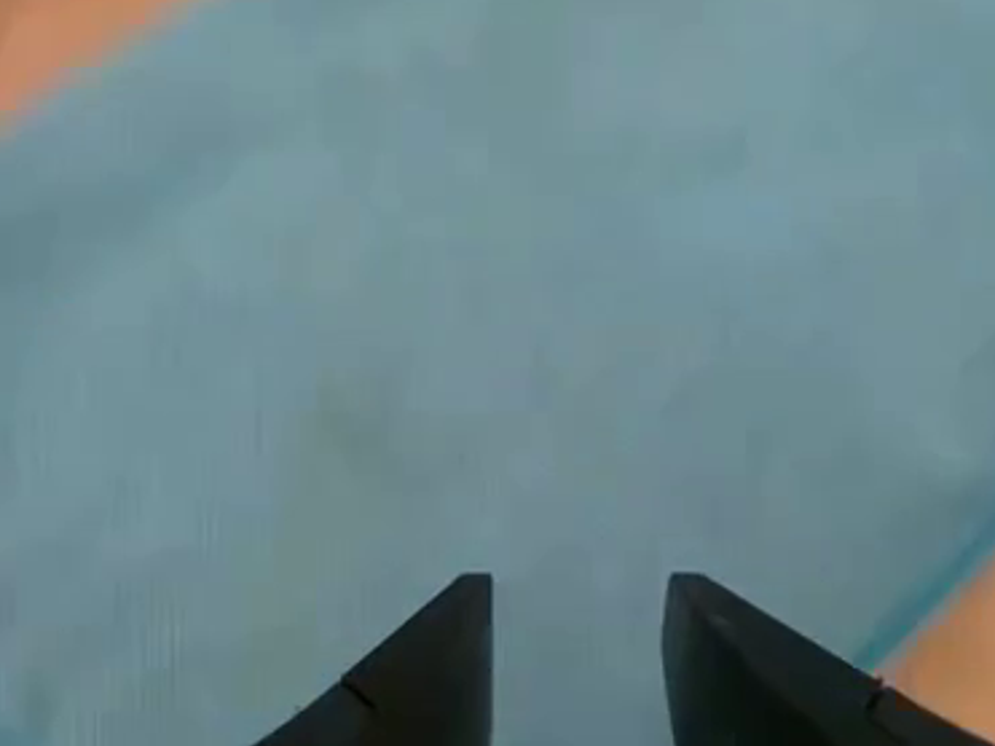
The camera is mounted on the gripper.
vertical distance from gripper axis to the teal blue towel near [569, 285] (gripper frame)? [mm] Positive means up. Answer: 31
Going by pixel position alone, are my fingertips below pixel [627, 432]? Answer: yes
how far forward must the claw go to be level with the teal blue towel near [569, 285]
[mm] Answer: 76
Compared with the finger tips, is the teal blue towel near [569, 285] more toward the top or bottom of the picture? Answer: top
